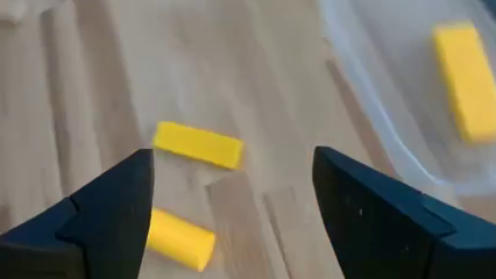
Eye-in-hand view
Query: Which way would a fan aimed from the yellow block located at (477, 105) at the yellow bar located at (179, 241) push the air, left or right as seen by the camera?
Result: left
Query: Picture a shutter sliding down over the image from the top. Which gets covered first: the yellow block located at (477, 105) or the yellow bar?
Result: the yellow block
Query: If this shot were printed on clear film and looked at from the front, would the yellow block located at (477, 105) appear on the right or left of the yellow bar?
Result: right
